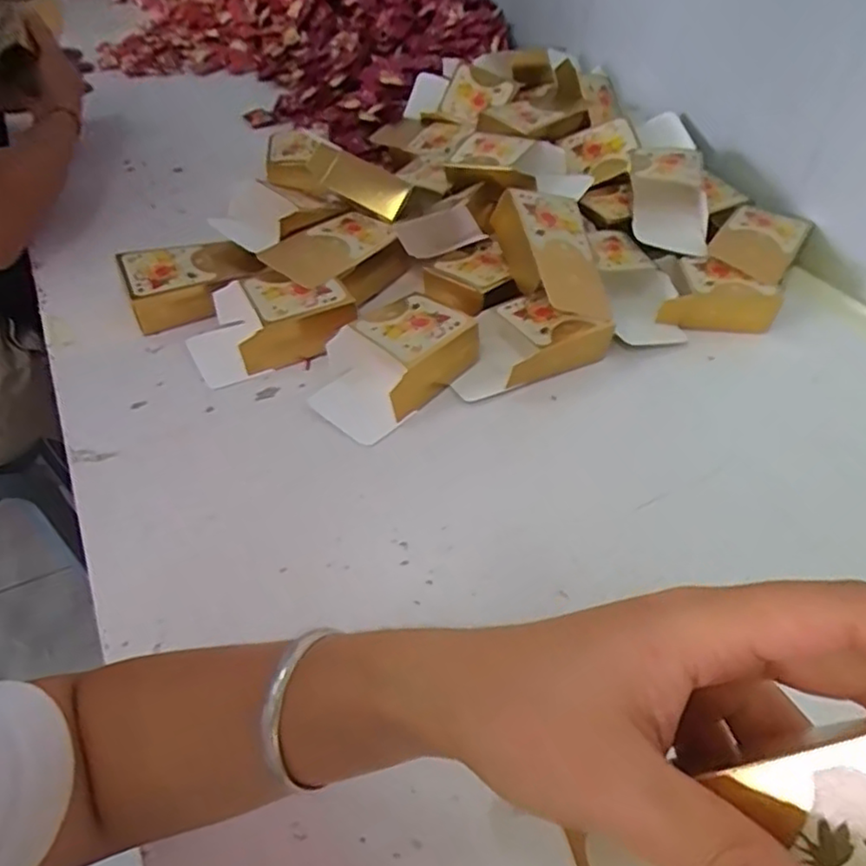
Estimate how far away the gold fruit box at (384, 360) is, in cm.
55.0
